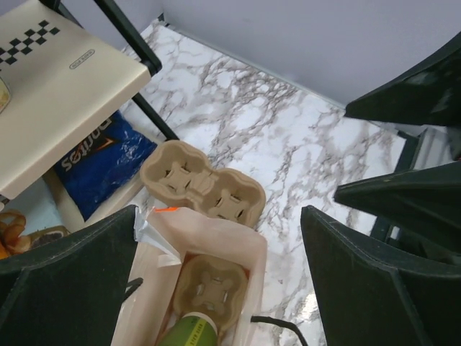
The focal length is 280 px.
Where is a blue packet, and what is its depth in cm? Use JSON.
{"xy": [109, 156], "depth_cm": 48.2}
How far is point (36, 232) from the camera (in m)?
0.438
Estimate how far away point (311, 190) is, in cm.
56.7
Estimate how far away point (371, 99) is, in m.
0.229
